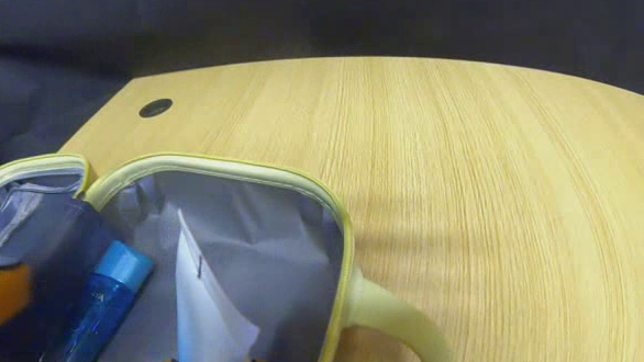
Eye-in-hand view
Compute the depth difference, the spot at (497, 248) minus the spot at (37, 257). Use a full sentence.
The depth gap between the spot at (37, 257) and the farther spot at (497, 248) is 7.8 centimetres.
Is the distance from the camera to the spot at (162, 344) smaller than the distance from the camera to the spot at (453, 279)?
Yep
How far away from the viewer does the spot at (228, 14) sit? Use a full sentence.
Looking through the camera, the spot at (228, 14) is about 45.7 centimetres away.
